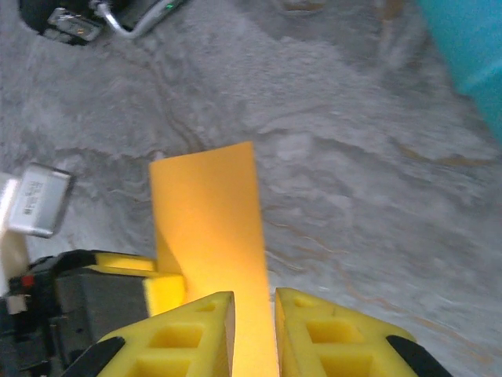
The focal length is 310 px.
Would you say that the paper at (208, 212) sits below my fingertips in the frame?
no
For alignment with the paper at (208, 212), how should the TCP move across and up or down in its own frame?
left: 32 mm, down: 38 mm
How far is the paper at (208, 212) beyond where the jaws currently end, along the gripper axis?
124 mm
